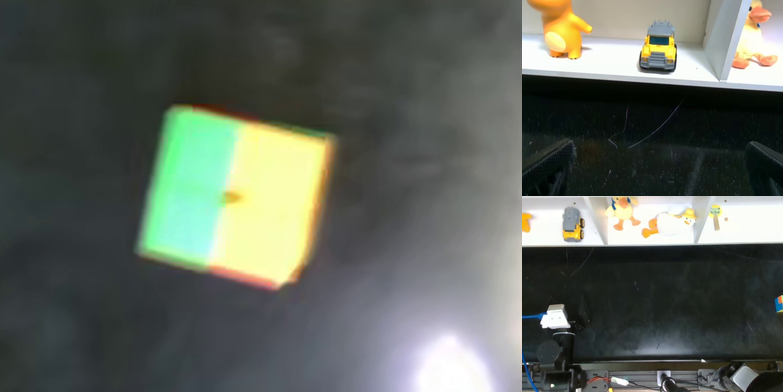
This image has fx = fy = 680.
<question>how far behind the cube at (237, 198), depth-wise, is pixel (158, 278) (centimeters)?</question>
<answer>6 cm.</answer>
<question>Give me the depth of pixel (120, 349). Report lengths in centimeters.</question>
<answer>29 cm.</answer>
<question>How much further from the camera does pixel (25, 314) appear to be than pixel (462, 38) (centimeters)?</question>
<answer>5 cm.</answer>
<question>Is pixel (150, 86) nearer the camera than pixel (201, 214), or is it the reverse?</question>
<answer>Pixel (201, 214).</answer>
<question>Tell me the distance from the viewpoint to pixel (289, 144). Report lengths in centimeters.</question>
<answer>22 cm.</answer>
